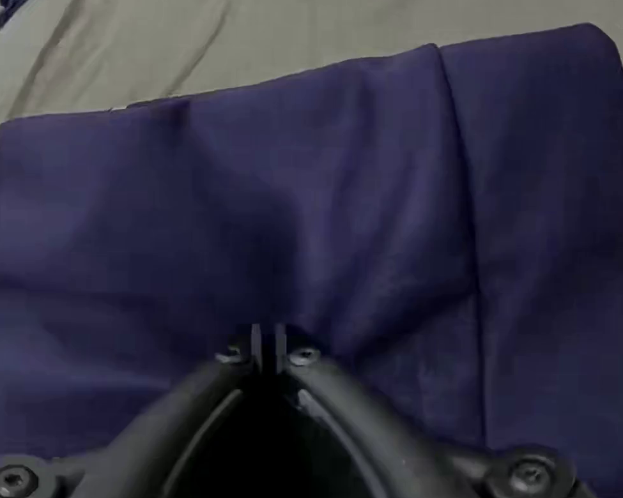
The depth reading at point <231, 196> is 138 mm.
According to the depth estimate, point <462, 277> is 118 mm from the camera.
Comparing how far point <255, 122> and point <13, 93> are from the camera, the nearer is point <255, 122>.
